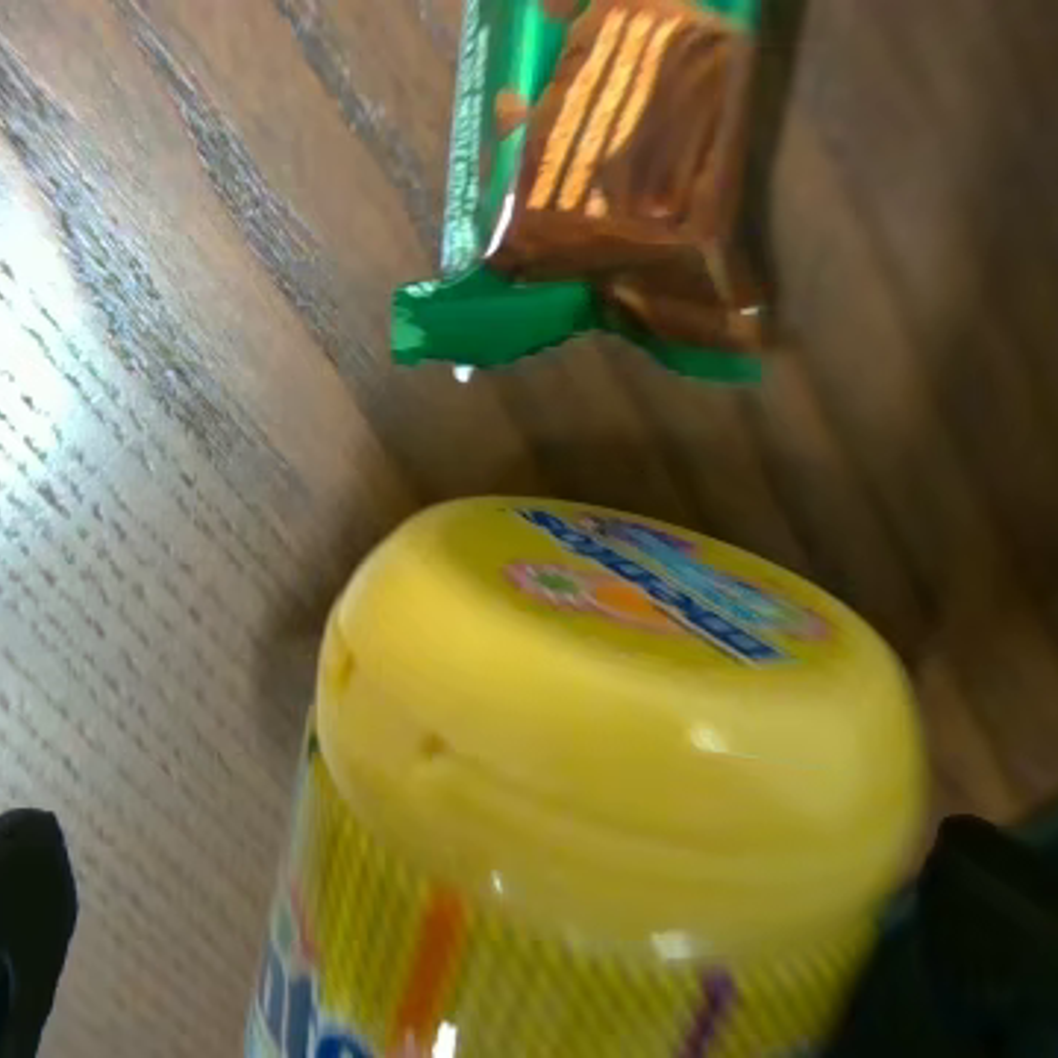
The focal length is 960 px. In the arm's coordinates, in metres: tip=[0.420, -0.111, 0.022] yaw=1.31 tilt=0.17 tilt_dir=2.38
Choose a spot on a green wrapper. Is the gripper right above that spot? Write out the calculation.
Green wrapper: pixel (474, 318)
Going straight down, the gripper lands at: (478, 868)
Offset right in the image ≈ 0.001 m
Offset up in the image ≈ 0.052 m
Image right, in the arm's axes = (cos(yaw), sin(yaw)) = (cos(1.31), sin(1.31)) = (0.258, 0.966)
Image up, in the arm's axes = (-sin(yaw), cos(yaw)) = (-0.966, 0.258)
Move = offset right * image right + offset up * image up = 0.001 * (0.258, 0.966) + 0.052 * (-0.966, 0.258) = (-0.050, 0.014) m
Target = tip + move = (0.420, -0.111) + (-0.050, 0.014) = (0.370, -0.097) m
Distance to move = sqrt((-0.050)^2 + 0.014^2) = 0.052 m
Lined up (within 0.02 m)? 0.052 >= 0.02, so no
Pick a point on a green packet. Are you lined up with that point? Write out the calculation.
Green packet: pixel (601, 89)
Going straight down, the gripper lands at: (478, 868)
Offset right in the image ≈ 0.012 m
Offset up in the image ≈ 0.072 m
Image right, in the arm's axes = (cos(yaw), sin(yaw)) = (cos(1.31), sin(1.31)) = (0.258, 0.966)
Image up, in the arm's axes = (-sin(yaw), cos(yaw)) = (-0.966, 0.258)
Move = offset right * image right + offset up * image up = 0.012 * (0.258, 0.966) + 0.072 * (-0.966, 0.258) = (-0.066, 0.030) m
Target = tip + move = (0.420, -0.111) + (-0.066, 0.030) = (0.354, -0.081) m
Distance to move = sqrt((-0.066)^2 + 0.030^2) = 0.072 m
Lined up (within 0.02 m)? 0.072 >= 0.02, so no
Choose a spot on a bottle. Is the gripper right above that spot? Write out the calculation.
Bottle: pixel (606, 827)
Going straight down, the gripper lands at: (478, 868)
Offset right in the image ≈ 0.007 m
Offset up in the image ≈ 0.019 m
Image right, in the arm's axes = (cos(yaw), sin(yaw)) = (cos(1.31), sin(1.31)) = (0.258, 0.966)
Image up, in the arm's axes = (-sin(yaw), cos(yaw)) = (-0.966, 0.258)
Move = offset right * image right + offset up * image up = 0.007 * (0.258, 0.966) + 0.019 * (-0.966, 0.258) = (-0.017, 0.012) m
Target = tip + move = (0.420, -0.111) + (-0.017, 0.012) = (0.403, -0.099) m
Distance to move = sqrt((-0.017)^2 + 0.012^2) = 0.021 m
Lined up (within 0.02 m)? 0.021 >= 0.02, so no
